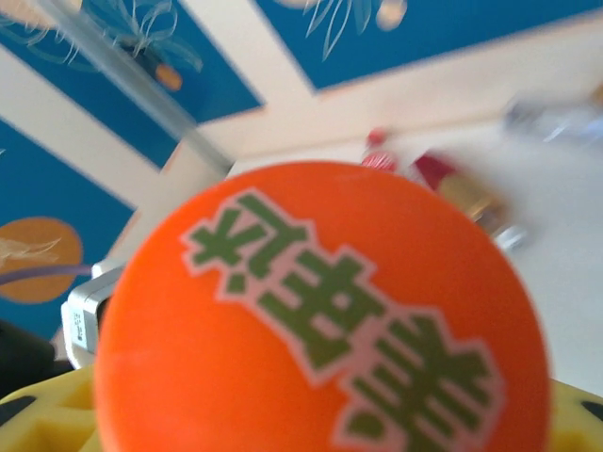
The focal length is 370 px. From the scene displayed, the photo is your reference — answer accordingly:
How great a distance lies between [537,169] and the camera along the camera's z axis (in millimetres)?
488

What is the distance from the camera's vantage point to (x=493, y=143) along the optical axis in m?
0.549

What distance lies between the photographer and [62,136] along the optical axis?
723mm

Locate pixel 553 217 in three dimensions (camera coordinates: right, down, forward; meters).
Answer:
(0.307, -0.011, 0.443)

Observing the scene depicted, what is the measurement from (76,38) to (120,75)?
9.8 cm

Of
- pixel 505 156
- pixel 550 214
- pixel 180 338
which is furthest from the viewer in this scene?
pixel 505 156

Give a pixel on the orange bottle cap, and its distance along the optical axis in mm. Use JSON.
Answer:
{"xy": [319, 321], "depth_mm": 50}

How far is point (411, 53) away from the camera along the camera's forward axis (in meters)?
0.531

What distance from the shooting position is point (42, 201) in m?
0.696

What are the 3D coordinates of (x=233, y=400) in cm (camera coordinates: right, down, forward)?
(-0.8, 2.2, 4.5)

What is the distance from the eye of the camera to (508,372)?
48 mm

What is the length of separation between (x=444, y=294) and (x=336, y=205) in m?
0.021

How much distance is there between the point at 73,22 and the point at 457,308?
90.5cm

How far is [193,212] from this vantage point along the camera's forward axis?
61 millimetres

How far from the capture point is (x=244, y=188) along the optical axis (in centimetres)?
6.3

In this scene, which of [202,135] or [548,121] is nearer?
[548,121]

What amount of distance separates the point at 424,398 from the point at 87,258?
84.5 cm

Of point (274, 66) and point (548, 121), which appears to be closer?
point (548, 121)
